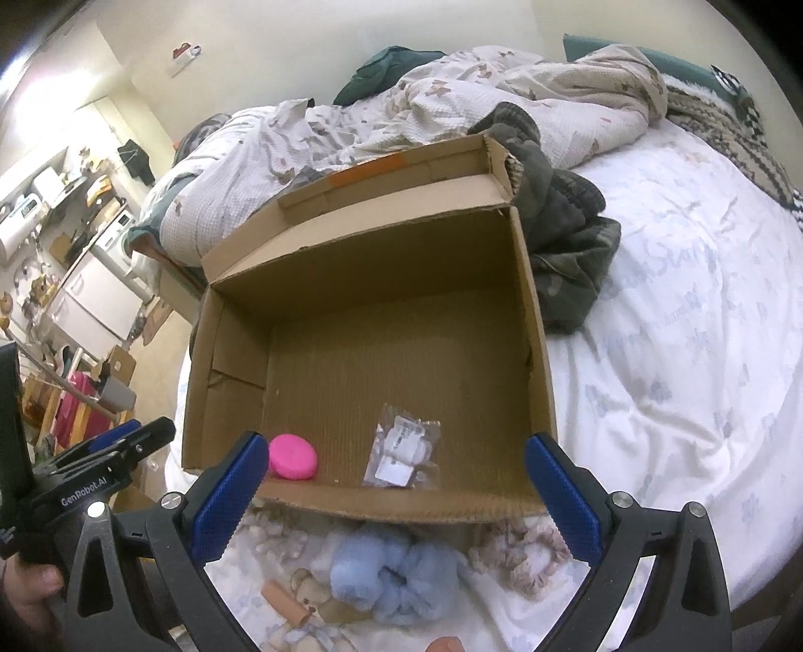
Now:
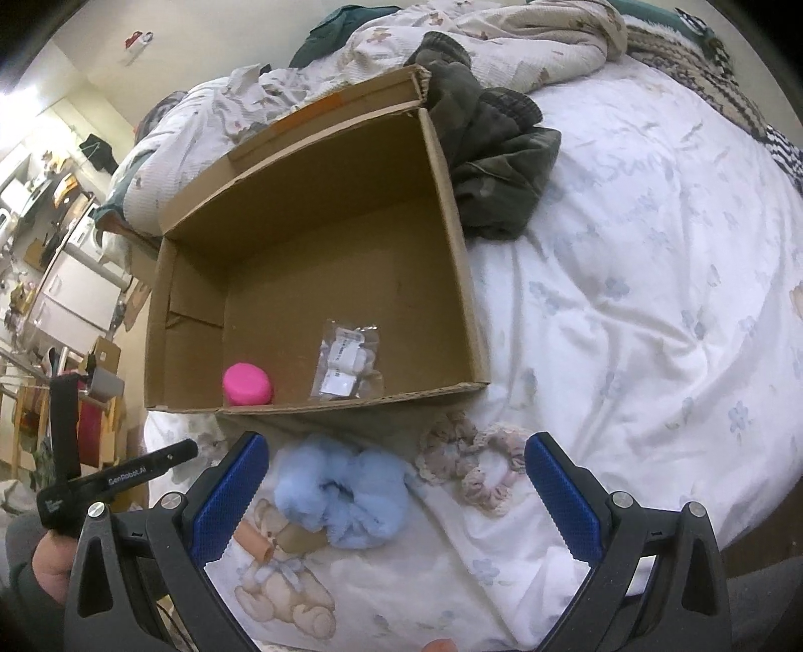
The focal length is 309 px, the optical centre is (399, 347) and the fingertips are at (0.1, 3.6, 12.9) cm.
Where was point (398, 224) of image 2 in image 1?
[462, 313]
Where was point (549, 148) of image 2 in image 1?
[613, 246]
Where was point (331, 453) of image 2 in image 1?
[388, 542]
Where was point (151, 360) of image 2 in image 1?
[190, 421]
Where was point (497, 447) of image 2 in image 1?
[543, 541]
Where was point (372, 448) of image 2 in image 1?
[427, 539]
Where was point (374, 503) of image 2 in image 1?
[426, 589]
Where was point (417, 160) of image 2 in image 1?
[495, 255]
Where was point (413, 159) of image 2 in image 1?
[490, 252]
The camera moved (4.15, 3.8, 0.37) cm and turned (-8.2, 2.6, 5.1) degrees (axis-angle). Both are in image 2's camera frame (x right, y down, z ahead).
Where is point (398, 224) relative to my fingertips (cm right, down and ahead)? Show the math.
Same point in image 1: (462, 313)
Lens distortion: small
With the camera's turn undone = (462, 313) rotated by (8.2, -2.6, -5.1) degrees = (444, 263)
Disparity in x = 444 − 398 = 46 px
Pixels from centre = 444 − 399 = 45 px
Depth = (focal length × move right − pixels from centre × move ahead) ÷ disparity = (309 × 4.15 − 45 × 0.37) ÷ 46 = (1282.35 − 16.65) ÷ 46 = 1265.7 ÷ 46 = 27.5 cm
Right of the camera ≈ -0.1 cm
Down from the camera ≈ -11.6 cm
Offset = (right, down, depth) − fingertips = (-0.1, -11.6, 27.5) − (0.1, 3.6, 12.9) = (-0.2, -15.2, 14.6) cm
Between the fingers? no
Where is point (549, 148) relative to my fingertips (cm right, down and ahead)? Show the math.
Same point in image 1: (613, 246)
Lens distortion: too large to triangulate
Depth ≈ 21.2 cm
Right of the camera ≈ 13.6 cm
Down from the camera ≈ -18.0 cm
Offset = (right, down, depth) − fingertips = (13.6, -18.0, 21.2) − (0.1, 3.6, 12.9) = (13.5, -21.6, 8.3) cm
Between the fingers? no
